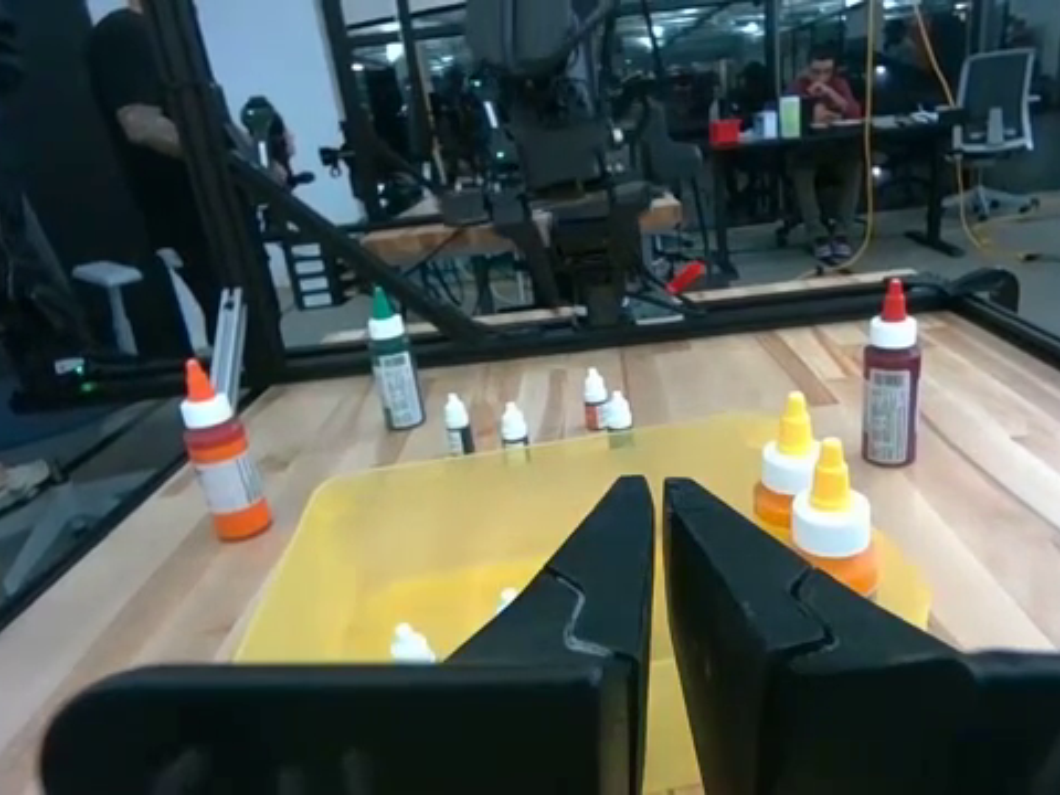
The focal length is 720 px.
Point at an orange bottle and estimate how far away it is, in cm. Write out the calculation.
Pixel: (217, 444)
Opposite edges: (190, 360), (246, 537)
Span in the image = √((246 − 190)² + (537 − 360)²) = 186 px
Real span ≈ 11.9 cm
Depth = focal length × real span ÷ span in the image = 720 × 11.9 ÷ 186 = 46.1 cm
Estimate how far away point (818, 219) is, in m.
4.411
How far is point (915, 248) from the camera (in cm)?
446.4
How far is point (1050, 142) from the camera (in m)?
4.467
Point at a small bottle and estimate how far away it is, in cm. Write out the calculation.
Pixel: (891, 354)
Opposite edges: (889, 465), (894, 279)
Span in the image = √((894 − 889)² + (465 − 279)²) = 186 px
Real span ≈ 11.9 cm
Depth = focal length × real span ÷ span in the image = 720 × 11.9 ÷ 186 = 46.1 cm
